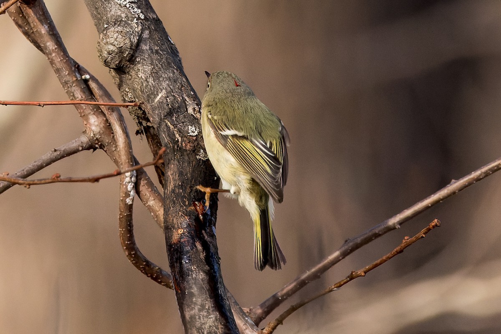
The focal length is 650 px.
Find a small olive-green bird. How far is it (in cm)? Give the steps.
Location: (246, 155)
Endpoints: (223, 72), (278, 268)
Apparent size = sqrt((278 - 223)^2 + (268 - 72)^2) = 204 px
True size ≈ 9.5 cm
Distance = focal length * true size / apparent size = 650 * 9.5 / 204 = 30.3 cm
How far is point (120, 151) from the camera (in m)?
0.284
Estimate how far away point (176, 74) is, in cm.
27.7
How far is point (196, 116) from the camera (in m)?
0.279
